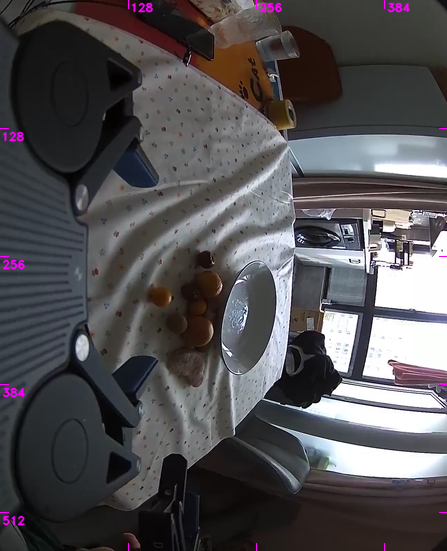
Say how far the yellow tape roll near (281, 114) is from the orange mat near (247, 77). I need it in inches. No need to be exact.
5 in

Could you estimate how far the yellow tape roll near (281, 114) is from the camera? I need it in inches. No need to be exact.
21 in

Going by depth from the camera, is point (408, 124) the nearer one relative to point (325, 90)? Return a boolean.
True

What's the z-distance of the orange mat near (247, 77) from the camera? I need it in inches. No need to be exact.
18 in

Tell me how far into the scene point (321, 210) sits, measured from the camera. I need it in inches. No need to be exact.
61 in

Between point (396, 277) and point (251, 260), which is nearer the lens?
Point (251, 260)

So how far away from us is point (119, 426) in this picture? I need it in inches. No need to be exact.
3 in

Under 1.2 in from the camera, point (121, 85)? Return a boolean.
False

